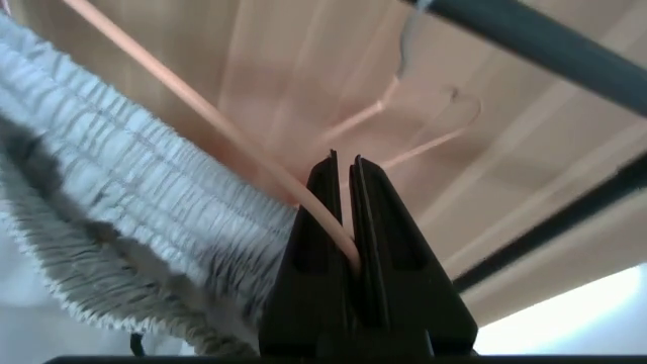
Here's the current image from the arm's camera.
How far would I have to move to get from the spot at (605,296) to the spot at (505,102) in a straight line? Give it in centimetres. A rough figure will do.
It comes to 60 cm.
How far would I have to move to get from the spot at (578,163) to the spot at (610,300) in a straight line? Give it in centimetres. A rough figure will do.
It comes to 41 cm.
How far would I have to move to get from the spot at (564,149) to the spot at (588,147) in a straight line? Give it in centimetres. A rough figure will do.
It comes to 4 cm.
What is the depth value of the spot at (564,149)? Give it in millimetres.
It's about 567 mm away.
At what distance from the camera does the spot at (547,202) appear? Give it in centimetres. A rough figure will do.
Somewhere near 66 cm.
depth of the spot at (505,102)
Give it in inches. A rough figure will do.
Depth: 20 in.
